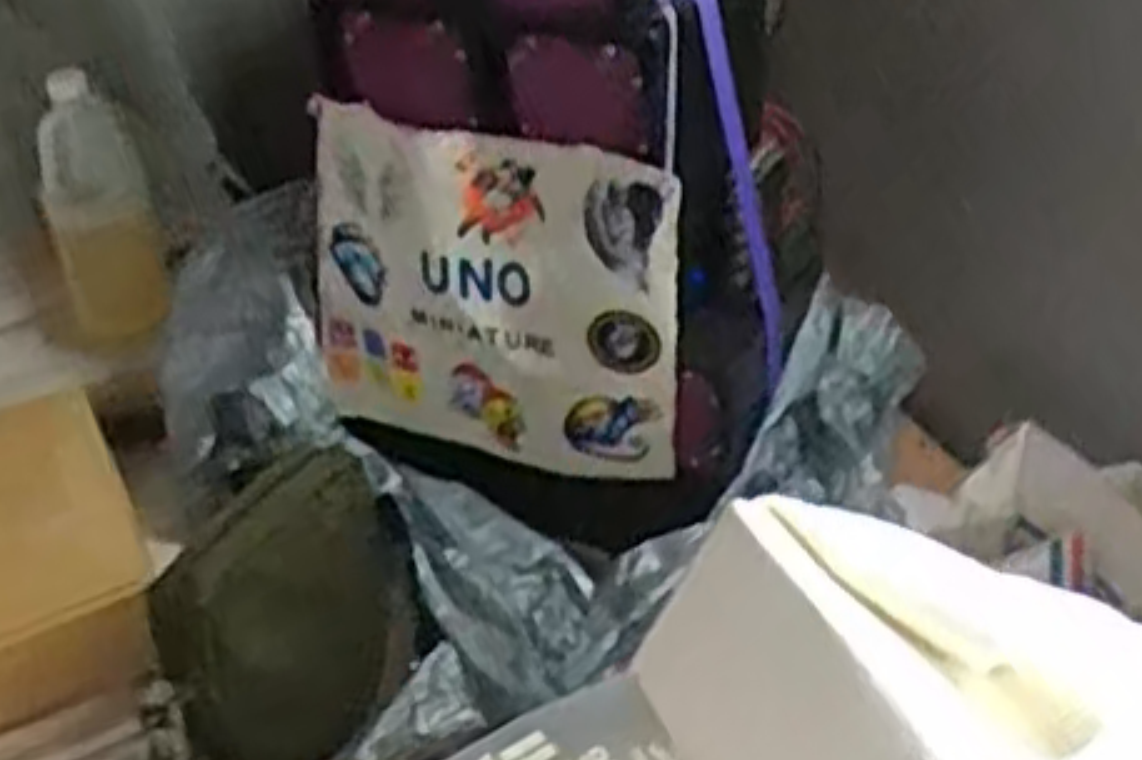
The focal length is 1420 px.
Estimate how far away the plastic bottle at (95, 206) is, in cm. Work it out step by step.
Edges: (60, 68), (135, 339)
Physical span ≈ 23.9 cm
Span in the image = √((135 − 60)² + (339 − 68)²) = 281 px
Distance from the camera = focal length × physical span ÷ span in the image = 1420 × 23.9 ÷ 281 = 120.8 cm
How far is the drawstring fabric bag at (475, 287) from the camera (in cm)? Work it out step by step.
Edges: (319, 97), (670, 478)
Physical span ≈ 36.7 cm
Span in the image = √((670 − 319)² + (478 − 97)²) = 518 px
Distance from the camera = focal length × physical span ÷ span in the image = 1420 × 36.7 ÷ 518 = 100.6 cm
